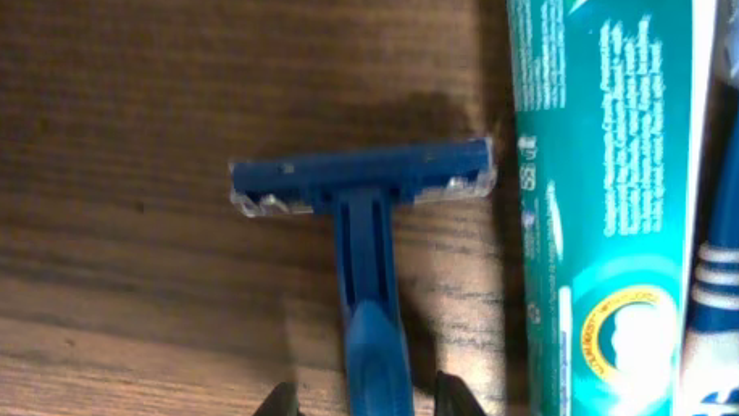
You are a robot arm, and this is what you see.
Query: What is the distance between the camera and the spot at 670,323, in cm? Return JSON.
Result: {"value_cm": 7.9}
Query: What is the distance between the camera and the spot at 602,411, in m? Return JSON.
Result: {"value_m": 0.081}
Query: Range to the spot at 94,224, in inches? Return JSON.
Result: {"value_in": 3.9}
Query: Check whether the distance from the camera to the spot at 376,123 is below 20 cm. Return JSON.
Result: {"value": true}
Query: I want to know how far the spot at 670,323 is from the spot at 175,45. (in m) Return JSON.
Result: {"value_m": 0.092}
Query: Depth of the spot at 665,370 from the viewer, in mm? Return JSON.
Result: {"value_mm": 79}
